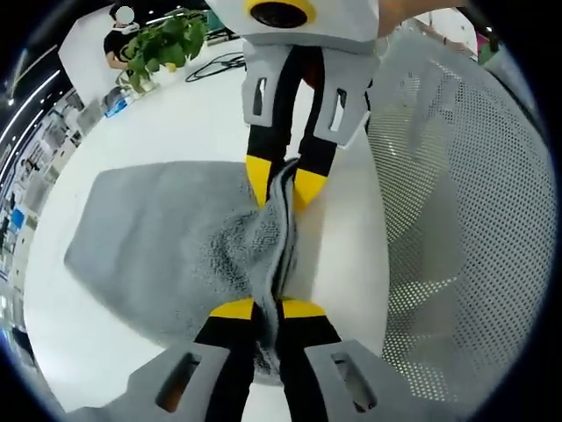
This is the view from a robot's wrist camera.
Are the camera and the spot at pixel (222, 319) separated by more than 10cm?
No

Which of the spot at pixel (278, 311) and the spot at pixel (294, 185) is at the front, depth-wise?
The spot at pixel (278, 311)

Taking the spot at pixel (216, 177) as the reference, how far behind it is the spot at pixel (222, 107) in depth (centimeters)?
10.4cm

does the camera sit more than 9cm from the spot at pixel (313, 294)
Yes

